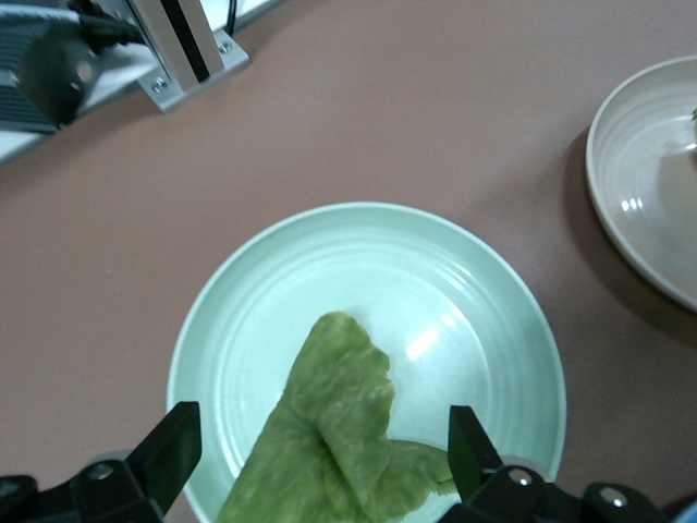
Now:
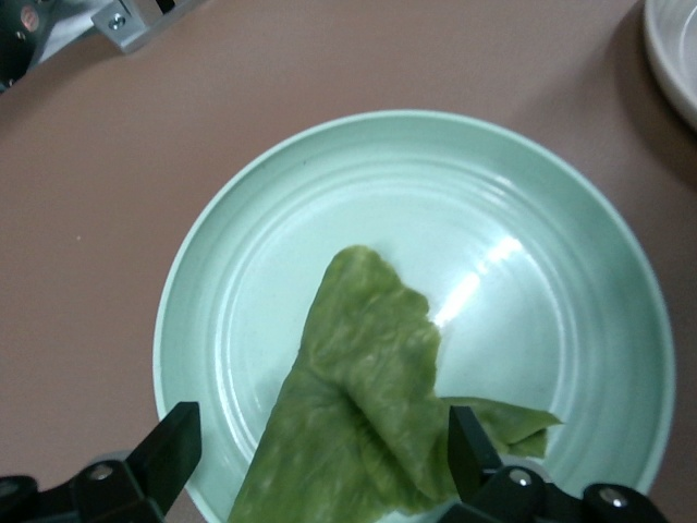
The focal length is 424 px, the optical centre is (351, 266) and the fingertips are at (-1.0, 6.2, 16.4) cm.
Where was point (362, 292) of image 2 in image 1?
[338, 350]
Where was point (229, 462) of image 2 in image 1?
[219, 476]
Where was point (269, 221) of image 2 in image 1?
[271, 279]
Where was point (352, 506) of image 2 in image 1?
[312, 518]
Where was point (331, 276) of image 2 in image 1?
[316, 333]
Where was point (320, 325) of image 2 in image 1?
[303, 372]
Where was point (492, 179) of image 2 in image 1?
[452, 265]
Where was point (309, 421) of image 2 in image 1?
[286, 449]
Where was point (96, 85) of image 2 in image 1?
[135, 137]
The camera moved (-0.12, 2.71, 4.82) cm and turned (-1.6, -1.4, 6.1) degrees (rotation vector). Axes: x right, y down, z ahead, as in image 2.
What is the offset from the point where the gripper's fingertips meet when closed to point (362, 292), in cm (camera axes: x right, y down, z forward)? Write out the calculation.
In image 1: (338, 350)
Lens distortion: small
With the camera's turn undone = (338, 350) rotated by (1.6, 1.4, -6.1) degrees = (357, 338)
Parallax in y = 338 - 292 = 46 px
Pixels from centre = 338 - 266 = 72 px
Depth = (focal length × move down - pixels from centre × move ahead) / parallax = (424 × 2.71 - 72 × 4.82) / 46 = (1149.04 - 347.04) / 46 = 802 / 46 = 17.4 cm
Right of the camera = (x - centre x) × depth / focal length = (362 - 351) × 17.4 / 424 = 0.5 cm
Down from the camera = (y - centre y) × depth / focal length = (292 - 266) × 17.4 / 424 = 1.1 cm
Offset = (right, down, depth) - fingertips = (0.5, 1.1, 17.4) - (-1.0, 6.2, 16.4) = (1.5, -5.1, 1.0) cm
Is that point where the fingertips would close? no
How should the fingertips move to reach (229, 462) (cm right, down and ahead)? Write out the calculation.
In image 1: (219, 476)
Lens distortion: small
With the camera's turn undone = (219, 476) rotated by (1.6, 1.4, -6.1) degrees = (254, 472)
Parallax in x = 254 - 229 = 25 px
Pixels from centre = 254 - 351 = -97 px
Depth = (focal length × move right - pixels from centre × move ahead) / parallax = (424 × (-0.12) - (-97) × 4.82) / 25 = (-50.88 - (-467.54)) / 25 = 416.66 / 25 = 16.7 cm
Right of the camera = (x - centre x) × depth / focal length = (229 - 351) × 16.7 / 424 = -4.8 cm
Down from the camera = (y - centre y) × depth / focal length = (462 - 266) × 16.7 / 424 = 7.7 cm
Offset = (right, down, depth) - fingertips = (-4.8, 7.7, 16.7) - (-1.0, 6.2, 16.4) = (-3.8, 1.5, 0.3) cm
Is that point where the fingertips would close? maybe
